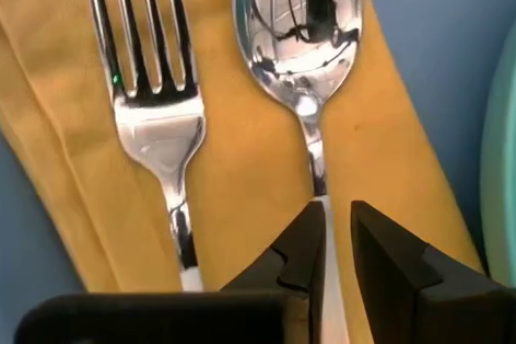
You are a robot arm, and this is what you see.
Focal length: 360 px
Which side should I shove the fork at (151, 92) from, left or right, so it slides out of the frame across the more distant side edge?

left

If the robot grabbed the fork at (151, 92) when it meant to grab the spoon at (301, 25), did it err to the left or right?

left

